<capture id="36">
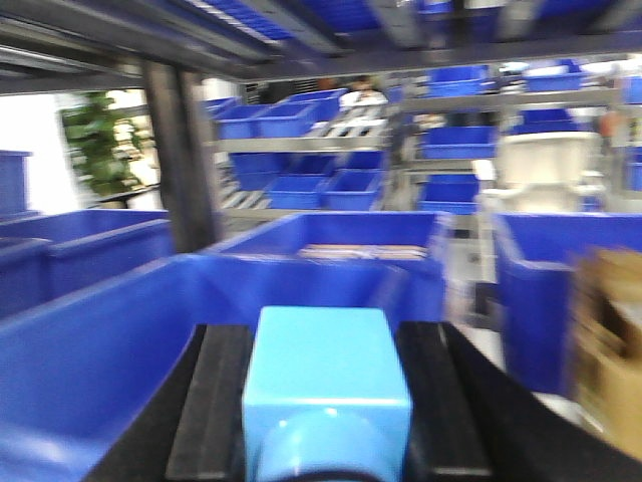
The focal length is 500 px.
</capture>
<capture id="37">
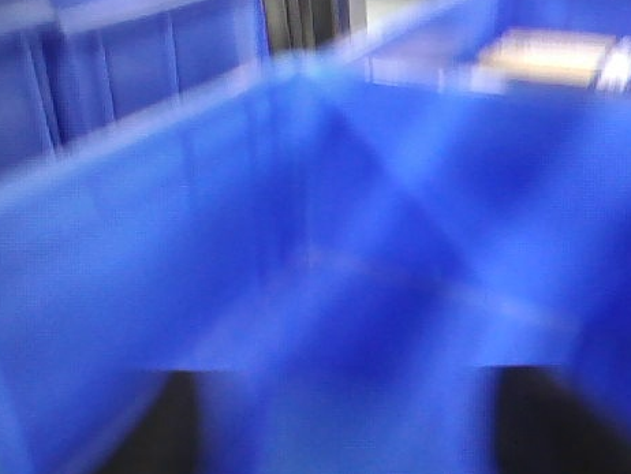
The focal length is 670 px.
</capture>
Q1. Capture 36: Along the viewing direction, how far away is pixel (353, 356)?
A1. It's 9.9 cm away.

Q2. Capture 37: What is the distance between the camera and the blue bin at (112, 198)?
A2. Close to 34.5 cm.

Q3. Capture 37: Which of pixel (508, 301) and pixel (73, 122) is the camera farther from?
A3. It's pixel (73, 122).

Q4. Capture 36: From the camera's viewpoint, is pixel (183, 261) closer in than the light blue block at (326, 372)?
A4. No.

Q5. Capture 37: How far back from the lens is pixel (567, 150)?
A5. Its depth is about 41.5 cm.

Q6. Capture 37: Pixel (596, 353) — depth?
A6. I'd estimate 43.2 cm.

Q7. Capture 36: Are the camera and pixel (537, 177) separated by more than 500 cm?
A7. No.

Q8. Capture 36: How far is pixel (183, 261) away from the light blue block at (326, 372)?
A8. I get 61.6 cm.

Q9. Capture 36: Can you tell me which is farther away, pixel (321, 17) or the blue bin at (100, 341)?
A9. The farther one is pixel (321, 17).

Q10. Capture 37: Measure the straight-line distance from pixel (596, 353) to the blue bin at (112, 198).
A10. roughly 31.0 cm

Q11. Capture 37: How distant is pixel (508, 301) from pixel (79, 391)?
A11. Approximately 28.7 cm.

